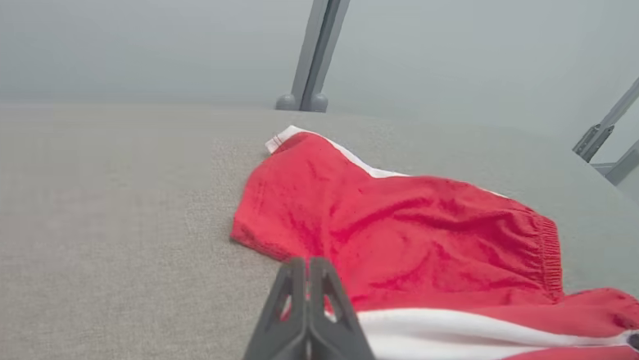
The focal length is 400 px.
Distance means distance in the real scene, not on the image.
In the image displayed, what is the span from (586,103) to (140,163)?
126.5 centimetres

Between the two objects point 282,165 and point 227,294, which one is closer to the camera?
point 227,294

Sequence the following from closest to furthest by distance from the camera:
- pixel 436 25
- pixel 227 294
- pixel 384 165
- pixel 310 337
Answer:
pixel 310 337 < pixel 227 294 < pixel 384 165 < pixel 436 25

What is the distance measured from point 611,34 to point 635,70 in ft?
0.693

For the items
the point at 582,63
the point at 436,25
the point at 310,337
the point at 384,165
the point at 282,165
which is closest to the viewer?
the point at 310,337

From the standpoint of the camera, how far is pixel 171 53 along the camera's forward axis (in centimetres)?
70.0

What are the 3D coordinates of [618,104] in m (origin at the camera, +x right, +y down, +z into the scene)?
(0.891, -0.225, 1.223)

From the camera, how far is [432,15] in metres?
0.849

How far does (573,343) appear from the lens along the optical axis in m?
0.260

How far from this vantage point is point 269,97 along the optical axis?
82.2 centimetres

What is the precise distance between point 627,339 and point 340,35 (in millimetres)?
686

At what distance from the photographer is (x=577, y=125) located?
1.245 m

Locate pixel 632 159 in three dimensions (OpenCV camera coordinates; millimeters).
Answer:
(916, -61, 1179)

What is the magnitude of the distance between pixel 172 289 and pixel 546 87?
1.119 meters

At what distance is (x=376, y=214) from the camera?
0.366 meters

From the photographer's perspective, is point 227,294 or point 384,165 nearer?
point 227,294

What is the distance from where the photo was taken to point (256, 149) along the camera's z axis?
1.414ft

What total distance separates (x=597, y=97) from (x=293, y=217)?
3.977 ft

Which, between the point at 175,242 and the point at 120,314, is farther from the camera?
the point at 175,242

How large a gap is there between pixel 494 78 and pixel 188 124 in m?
0.821

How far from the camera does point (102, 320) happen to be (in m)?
0.241

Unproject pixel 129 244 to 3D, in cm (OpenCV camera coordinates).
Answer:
(-14.1, 4.8, 29.0)

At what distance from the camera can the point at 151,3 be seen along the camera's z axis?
64.4cm
